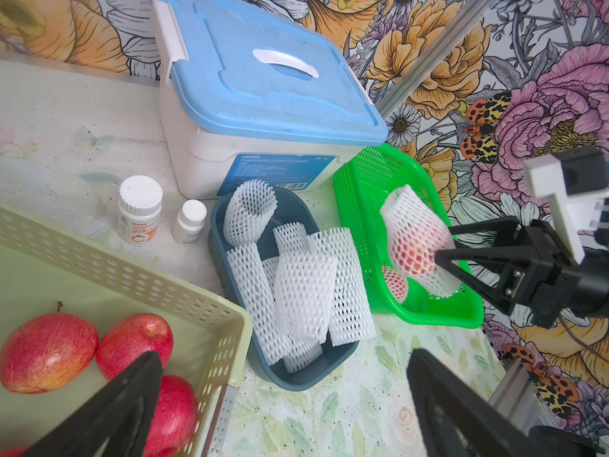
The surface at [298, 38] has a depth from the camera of 419 mm.
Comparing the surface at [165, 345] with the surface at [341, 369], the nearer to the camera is the surface at [165, 345].
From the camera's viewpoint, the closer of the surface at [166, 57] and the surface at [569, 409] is the surface at [166, 57].
